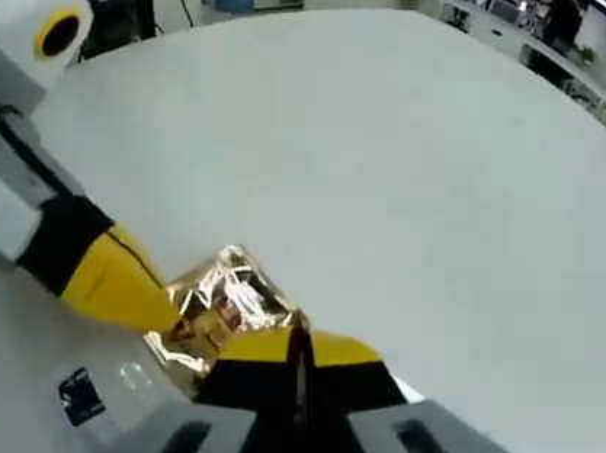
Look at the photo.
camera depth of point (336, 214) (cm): 17.7
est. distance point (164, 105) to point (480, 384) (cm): 29.7
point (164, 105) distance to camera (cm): 22.7
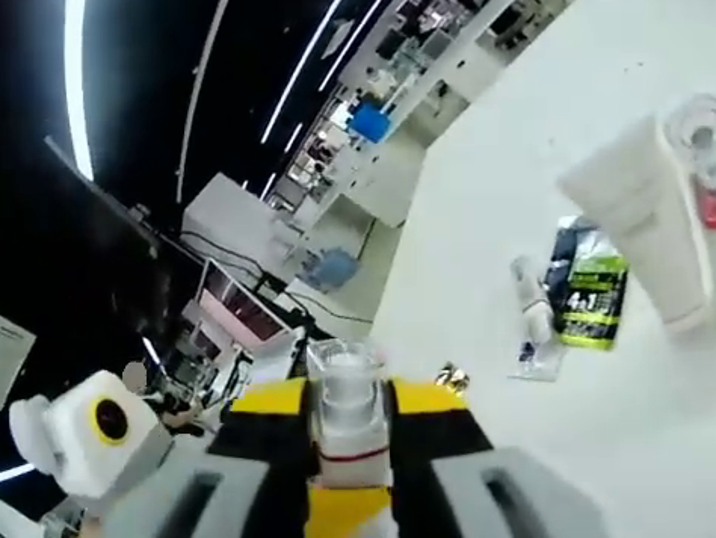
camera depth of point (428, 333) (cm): 49.5
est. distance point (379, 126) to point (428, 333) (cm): 264.3
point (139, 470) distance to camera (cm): 11.4
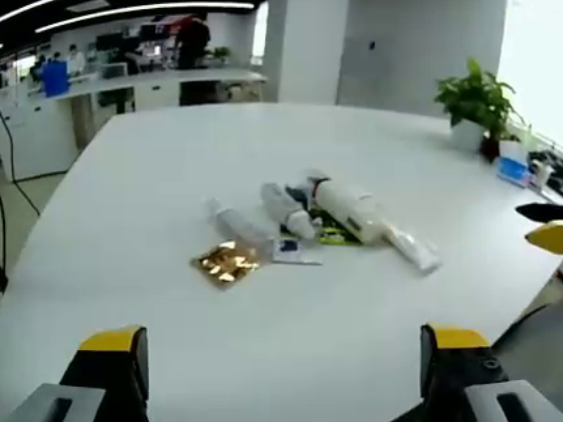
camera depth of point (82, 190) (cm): 43.7
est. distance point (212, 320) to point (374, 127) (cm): 95.7
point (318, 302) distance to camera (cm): 28.5
